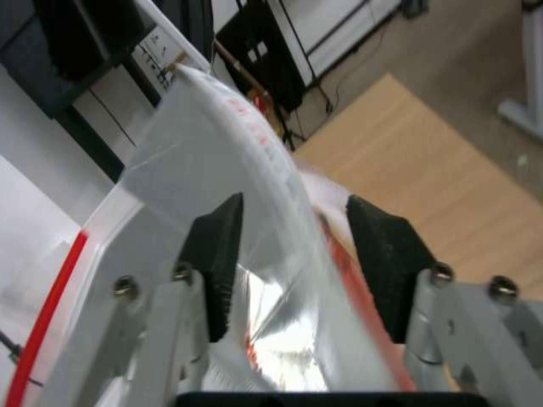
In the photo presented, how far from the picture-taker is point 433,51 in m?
1.858

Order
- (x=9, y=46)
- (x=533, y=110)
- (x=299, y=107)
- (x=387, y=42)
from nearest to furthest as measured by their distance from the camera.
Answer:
1. (x=9, y=46)
2. (x=533, y=110)
3. (x=387, y=42)
4. (x=299, y=107)

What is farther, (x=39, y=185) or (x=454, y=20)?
(x=454, y=20)

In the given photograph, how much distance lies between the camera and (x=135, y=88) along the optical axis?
1.200 m

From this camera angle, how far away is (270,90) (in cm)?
267.2

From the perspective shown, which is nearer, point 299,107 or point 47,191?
point 47,191

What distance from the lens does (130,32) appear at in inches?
37.80

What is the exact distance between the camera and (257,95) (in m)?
2.609

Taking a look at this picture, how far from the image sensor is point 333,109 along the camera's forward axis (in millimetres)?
2287

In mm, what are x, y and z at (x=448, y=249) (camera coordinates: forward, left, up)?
(343, -222, -42)

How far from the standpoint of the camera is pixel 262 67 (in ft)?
8.417

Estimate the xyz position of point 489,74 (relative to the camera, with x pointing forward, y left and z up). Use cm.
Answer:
(144.6, -116.4, 52.8)

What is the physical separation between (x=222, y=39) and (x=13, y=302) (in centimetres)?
208.1

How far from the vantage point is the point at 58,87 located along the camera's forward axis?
70.1 cm

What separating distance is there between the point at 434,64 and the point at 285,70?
1.281 metres

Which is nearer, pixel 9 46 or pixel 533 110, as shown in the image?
pixel 9 46

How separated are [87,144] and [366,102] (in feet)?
2.526

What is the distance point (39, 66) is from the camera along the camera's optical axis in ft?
2.225

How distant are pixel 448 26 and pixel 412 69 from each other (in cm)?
35.0

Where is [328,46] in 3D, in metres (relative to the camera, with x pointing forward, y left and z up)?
(2.629, -0.547, 1.155)

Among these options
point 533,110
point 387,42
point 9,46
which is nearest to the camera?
point 9,46

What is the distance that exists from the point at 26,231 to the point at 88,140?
246 millimetres

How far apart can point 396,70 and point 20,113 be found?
211.4 centimetres
